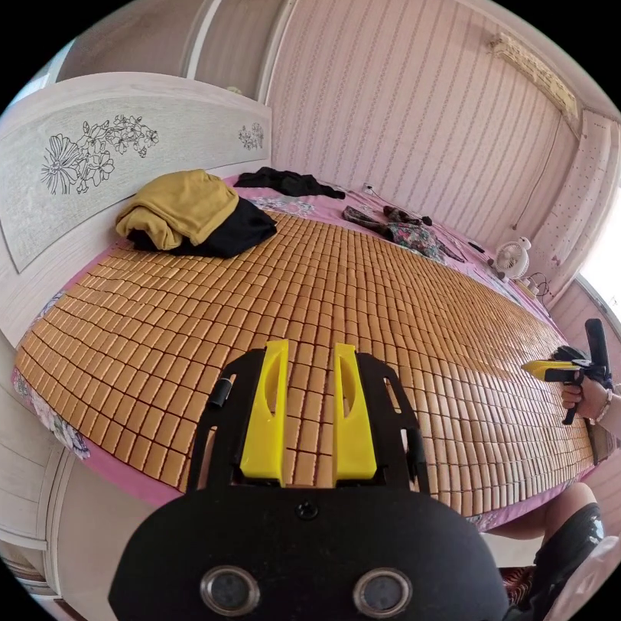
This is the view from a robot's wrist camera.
Prompt: How far would I have to move to get from the surface at (488, 335) to the surface at (396, 452) in a straight line? [inches] Leave out the unit.
Response: 24.9

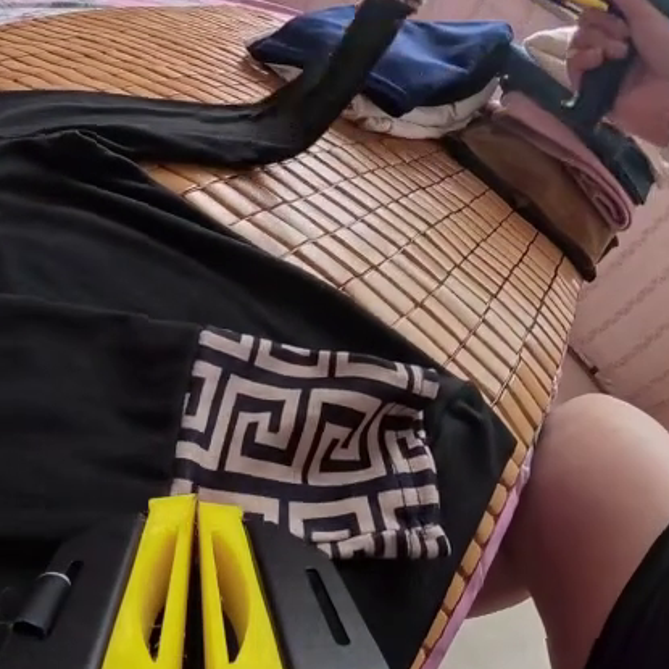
Prompt: How far would I have to move to get from the surface at (407, 405) to the surface at (426, 228) in a straight line? [inches] Leave out the unit.
Response: 8.9

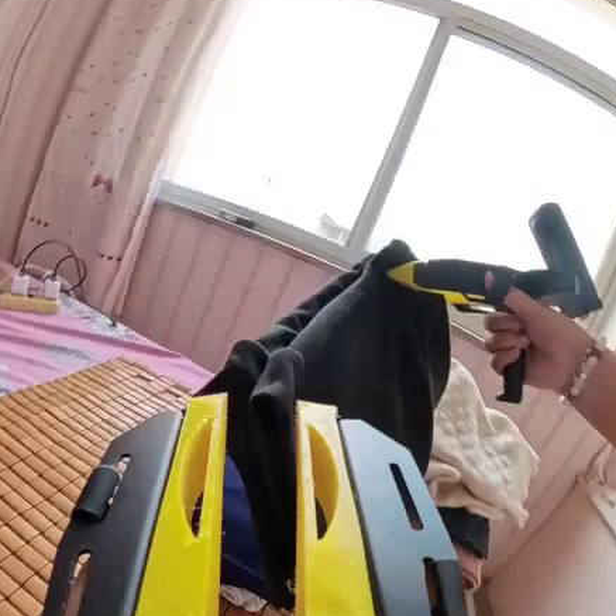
Prompt: How far would I have to move to get from the surface at (30, 176) to the surface at (341, 174) in a straight line? [inches] Leave out the unit.
Response: 51.7

